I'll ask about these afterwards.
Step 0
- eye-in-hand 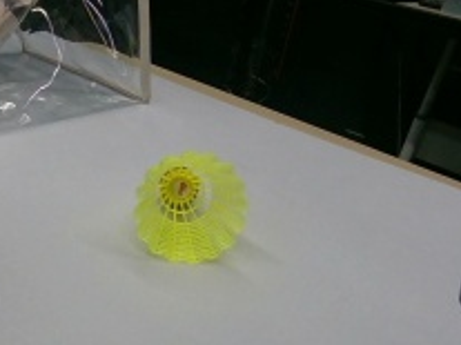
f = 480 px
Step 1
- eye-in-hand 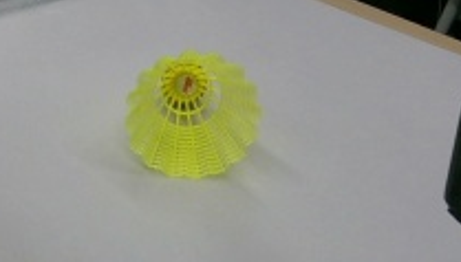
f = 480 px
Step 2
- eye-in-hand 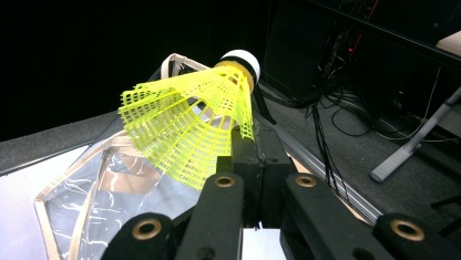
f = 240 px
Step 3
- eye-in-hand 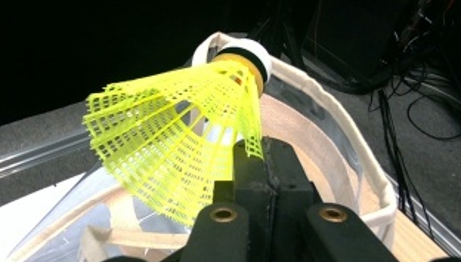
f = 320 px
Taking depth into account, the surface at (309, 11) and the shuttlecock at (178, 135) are 1299 mm apart.
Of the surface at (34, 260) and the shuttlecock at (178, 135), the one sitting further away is the surface at (34, 260).
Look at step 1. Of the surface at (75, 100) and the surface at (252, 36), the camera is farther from the surface at (252, 36).
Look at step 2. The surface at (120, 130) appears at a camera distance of 387 mm.
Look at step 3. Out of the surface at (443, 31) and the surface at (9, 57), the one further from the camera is the surface at (443, 31).
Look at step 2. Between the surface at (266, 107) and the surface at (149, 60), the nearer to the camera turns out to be the surface at (149, 60).
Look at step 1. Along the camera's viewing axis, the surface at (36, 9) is 349 mm out.
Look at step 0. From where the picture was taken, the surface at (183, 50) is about 1855 mm away.
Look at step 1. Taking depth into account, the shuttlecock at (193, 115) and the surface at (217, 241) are 80 mm apart.
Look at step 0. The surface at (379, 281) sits 307 mm from the camera.
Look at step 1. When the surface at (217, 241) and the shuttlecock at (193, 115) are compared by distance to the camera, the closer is the surface at (217, 241).
